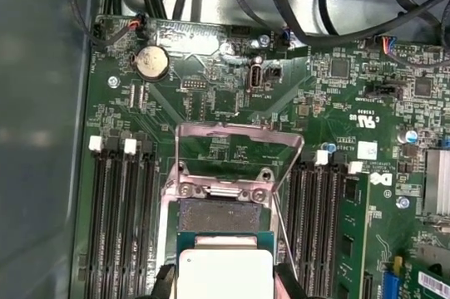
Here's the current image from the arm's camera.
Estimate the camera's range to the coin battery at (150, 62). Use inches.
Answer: 8.2
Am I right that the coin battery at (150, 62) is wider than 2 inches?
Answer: no
